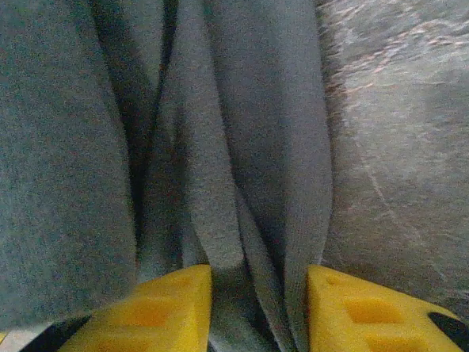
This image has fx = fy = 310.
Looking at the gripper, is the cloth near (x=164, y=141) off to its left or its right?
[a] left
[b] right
a

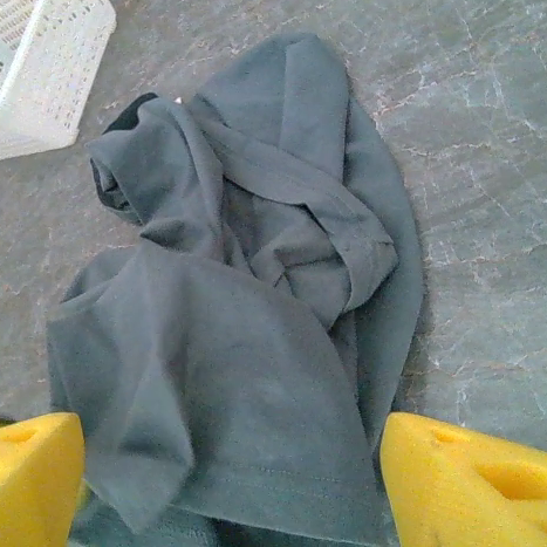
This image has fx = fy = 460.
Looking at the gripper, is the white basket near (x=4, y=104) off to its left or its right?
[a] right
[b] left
b

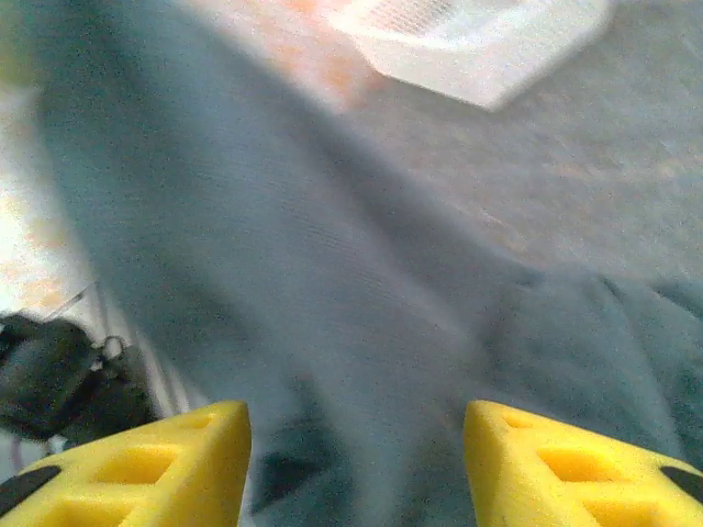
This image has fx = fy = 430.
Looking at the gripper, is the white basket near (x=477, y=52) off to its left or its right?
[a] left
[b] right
b

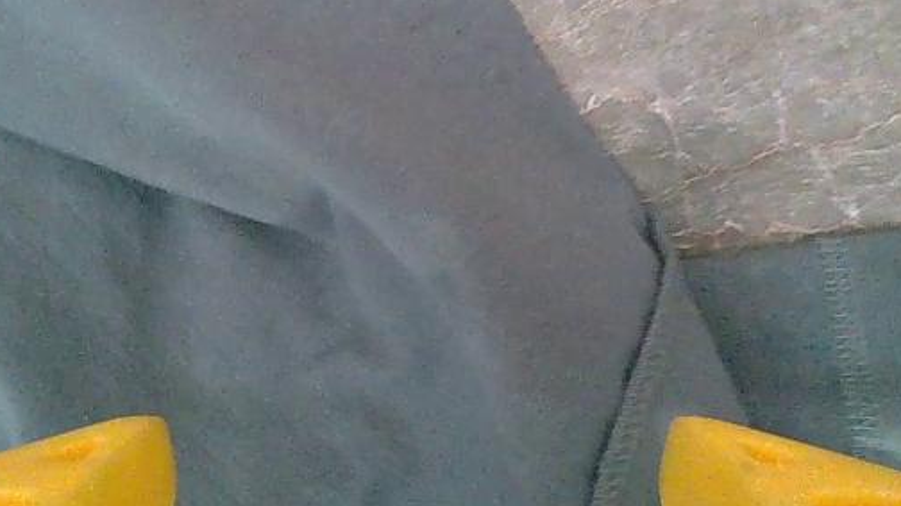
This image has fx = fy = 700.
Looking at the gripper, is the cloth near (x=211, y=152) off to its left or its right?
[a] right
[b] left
b

